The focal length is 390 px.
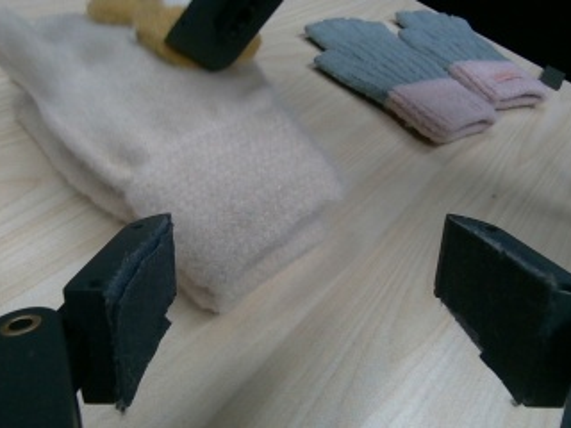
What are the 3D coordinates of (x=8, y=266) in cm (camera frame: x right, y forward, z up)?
(-10.9, 14.7, -2.1)

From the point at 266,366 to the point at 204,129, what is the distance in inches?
3.75

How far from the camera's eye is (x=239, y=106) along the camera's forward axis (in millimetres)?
158

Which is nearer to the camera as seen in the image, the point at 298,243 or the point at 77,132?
the point at 77,132

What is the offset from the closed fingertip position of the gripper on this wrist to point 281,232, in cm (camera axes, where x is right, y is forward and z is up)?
(-0.8, 4.1, 0.0)

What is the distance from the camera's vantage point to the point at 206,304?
0.151m

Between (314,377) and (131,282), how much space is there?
10.3cm

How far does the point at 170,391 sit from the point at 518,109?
1.138 feet

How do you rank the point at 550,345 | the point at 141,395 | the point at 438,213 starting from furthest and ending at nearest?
the point at 438,213
the point at 141,395
the point at 550,345

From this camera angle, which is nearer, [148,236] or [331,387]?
[148,236]

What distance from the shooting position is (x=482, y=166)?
268mm

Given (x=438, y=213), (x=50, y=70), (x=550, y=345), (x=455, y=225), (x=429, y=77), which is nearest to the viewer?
(x=550, y=345)

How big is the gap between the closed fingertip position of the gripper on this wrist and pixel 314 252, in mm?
75

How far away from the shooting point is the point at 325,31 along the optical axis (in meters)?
0.322

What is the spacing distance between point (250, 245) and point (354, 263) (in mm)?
64

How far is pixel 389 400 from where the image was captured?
0.152 meters

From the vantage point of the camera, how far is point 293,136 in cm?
16.5

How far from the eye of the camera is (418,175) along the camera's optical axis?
245mm

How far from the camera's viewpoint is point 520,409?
164 millimetres

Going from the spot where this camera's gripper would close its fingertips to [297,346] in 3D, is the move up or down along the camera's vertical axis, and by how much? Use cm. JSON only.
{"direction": "down", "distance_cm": 4.6}

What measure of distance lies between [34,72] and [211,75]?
2.86 inches

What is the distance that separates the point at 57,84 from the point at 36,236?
6.3cm

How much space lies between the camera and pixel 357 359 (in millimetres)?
160

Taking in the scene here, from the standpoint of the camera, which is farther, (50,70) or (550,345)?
(50,70)

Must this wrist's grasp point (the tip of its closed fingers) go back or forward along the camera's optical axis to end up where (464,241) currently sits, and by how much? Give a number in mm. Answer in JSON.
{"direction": "back", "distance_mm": 23}

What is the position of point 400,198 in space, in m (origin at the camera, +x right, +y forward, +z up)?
(0.067, 0.227, 0.009)

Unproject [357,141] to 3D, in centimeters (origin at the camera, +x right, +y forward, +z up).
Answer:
(4.7, 25.2, 4.7)
